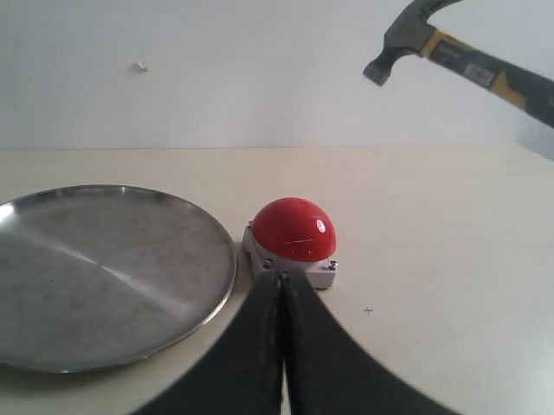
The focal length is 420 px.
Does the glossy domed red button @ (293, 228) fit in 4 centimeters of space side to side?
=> no
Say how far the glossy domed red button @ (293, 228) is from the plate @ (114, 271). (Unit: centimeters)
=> 17.8 centimeters
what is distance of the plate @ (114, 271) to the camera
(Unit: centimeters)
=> 41.0 centimeters
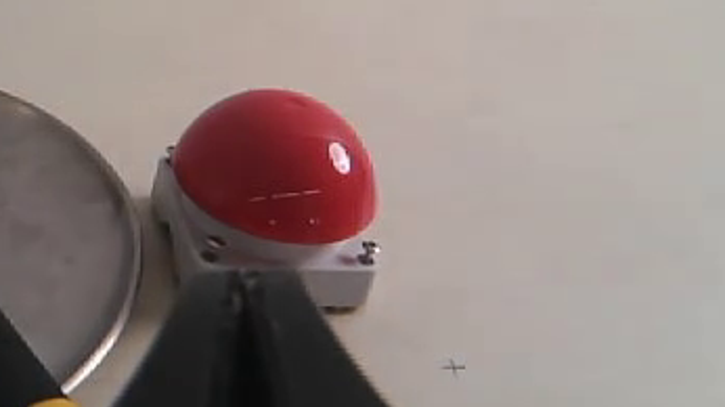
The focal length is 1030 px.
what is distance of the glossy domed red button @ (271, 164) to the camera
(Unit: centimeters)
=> 44.2 centimeters
